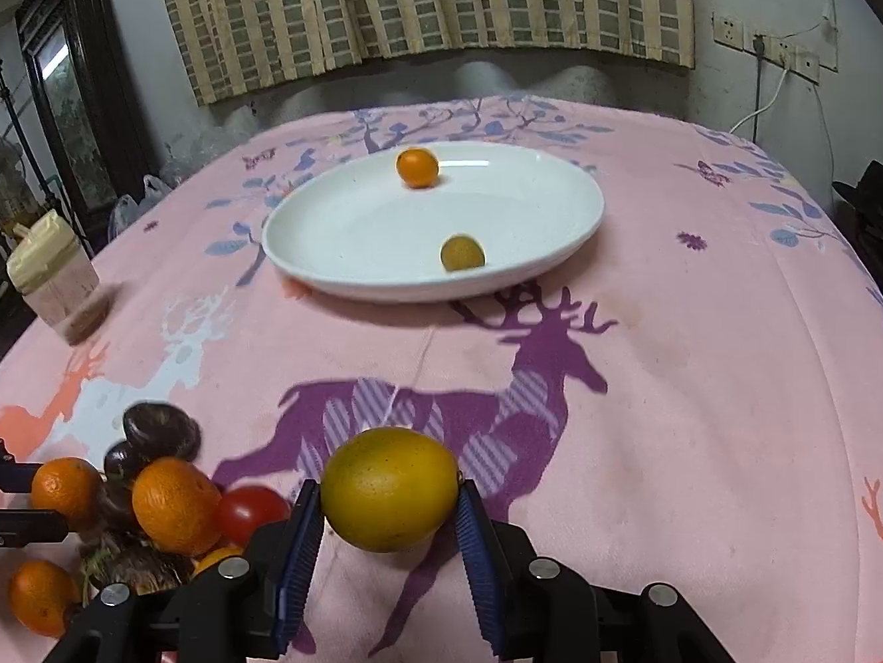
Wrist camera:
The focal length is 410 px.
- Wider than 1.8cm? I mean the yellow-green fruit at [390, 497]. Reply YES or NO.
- YES
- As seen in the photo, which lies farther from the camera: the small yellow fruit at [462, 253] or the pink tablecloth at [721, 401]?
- the small yellow fruit
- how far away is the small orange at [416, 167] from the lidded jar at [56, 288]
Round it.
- approx. 35cm
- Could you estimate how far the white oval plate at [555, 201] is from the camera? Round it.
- approx. 28cm
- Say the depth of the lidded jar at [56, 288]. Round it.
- approx. 28cm
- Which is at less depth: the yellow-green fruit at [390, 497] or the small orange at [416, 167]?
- the yellow-green fruit
